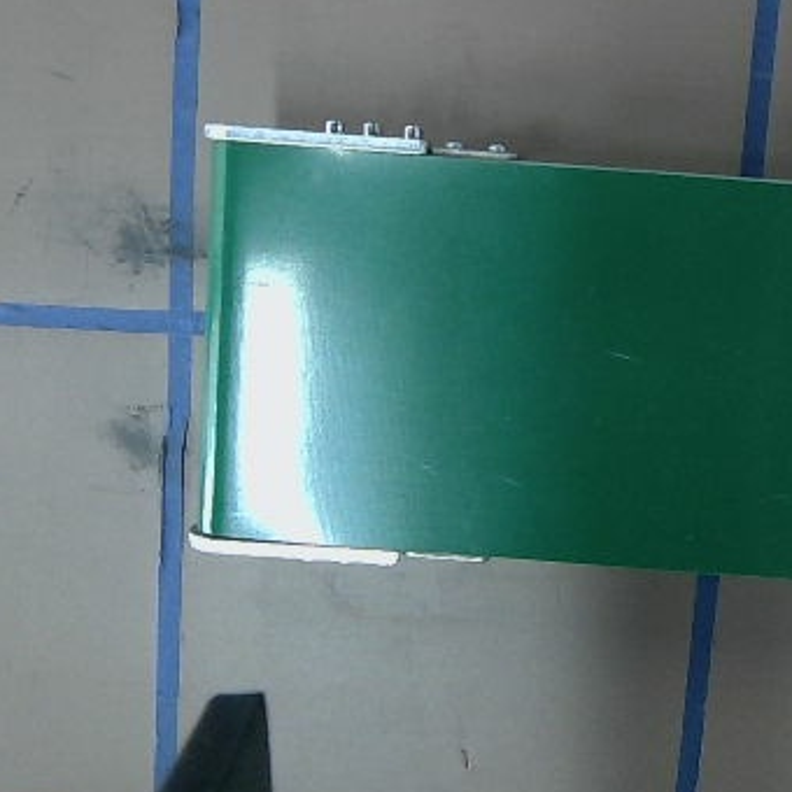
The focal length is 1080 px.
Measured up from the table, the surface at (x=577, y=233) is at 2.6 inches.
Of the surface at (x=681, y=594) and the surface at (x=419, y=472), the surface at (x=681, y=594) is lower.
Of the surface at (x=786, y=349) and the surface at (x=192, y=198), the surface at (x=786, y=349) is higher.
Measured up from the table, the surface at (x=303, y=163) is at 2.7 inches.
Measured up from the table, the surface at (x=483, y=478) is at 2.7 inches.
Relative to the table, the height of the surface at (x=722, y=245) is 2.6 inches.
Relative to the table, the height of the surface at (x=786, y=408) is 2.6 inches.
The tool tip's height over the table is 12.4 inches.
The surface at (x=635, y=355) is 2.6 inches above the table.
